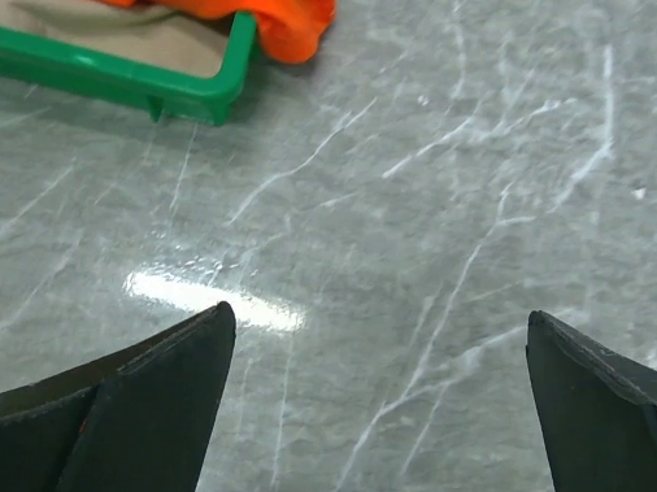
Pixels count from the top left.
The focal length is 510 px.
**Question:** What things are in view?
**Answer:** A green tray holding orange and beige cloth-like items, a grey marbled surface, and two dark gripper fingers.

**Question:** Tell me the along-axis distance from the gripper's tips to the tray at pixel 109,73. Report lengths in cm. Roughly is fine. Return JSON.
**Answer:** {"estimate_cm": 15}

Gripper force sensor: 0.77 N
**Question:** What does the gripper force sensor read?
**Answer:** The gripper force sensor reads 0.77 N.

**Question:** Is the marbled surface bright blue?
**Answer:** No, the marbled surface is grey with white veins.

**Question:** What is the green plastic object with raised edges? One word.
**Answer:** Tray

